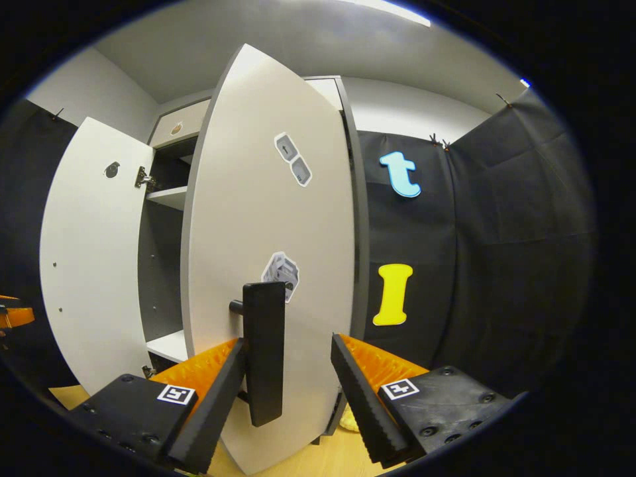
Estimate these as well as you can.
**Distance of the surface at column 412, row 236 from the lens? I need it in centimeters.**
88.3

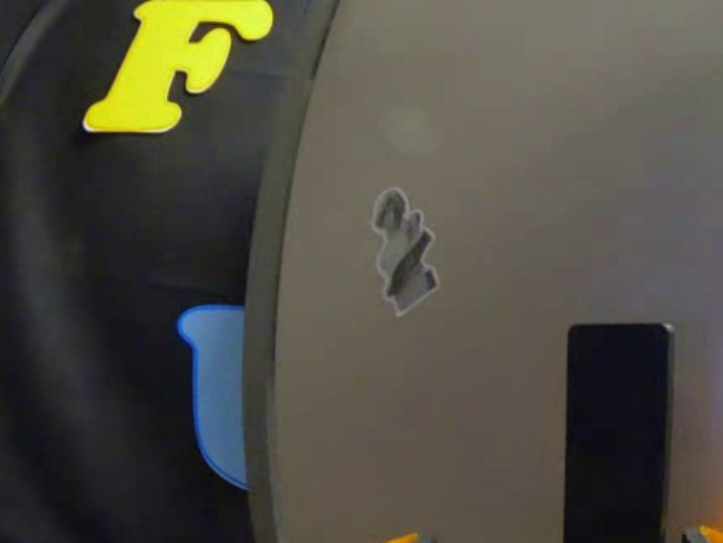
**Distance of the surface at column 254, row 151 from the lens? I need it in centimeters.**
85.5

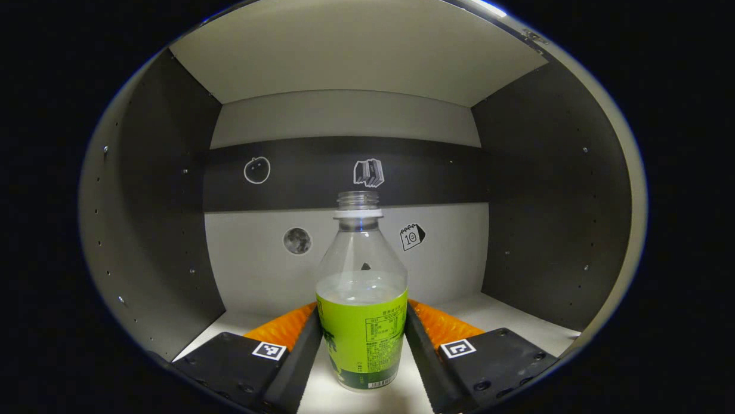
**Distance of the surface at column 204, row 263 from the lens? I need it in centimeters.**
20.6

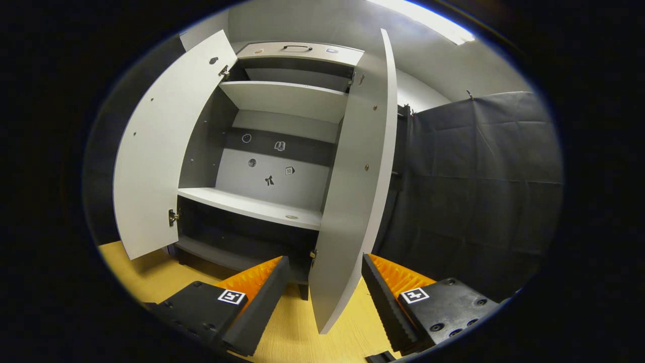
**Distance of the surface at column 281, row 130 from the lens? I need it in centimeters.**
64.3

